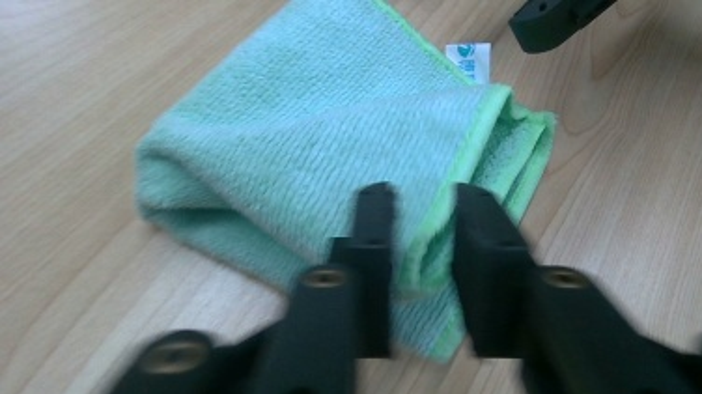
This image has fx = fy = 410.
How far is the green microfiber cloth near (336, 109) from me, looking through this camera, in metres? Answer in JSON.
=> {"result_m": 0.141}
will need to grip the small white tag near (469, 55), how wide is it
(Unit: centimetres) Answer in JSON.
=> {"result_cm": 1.6}
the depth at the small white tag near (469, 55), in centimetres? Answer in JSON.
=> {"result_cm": 17.9}
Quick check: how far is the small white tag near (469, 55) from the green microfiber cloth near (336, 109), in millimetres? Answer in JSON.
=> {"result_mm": 74}
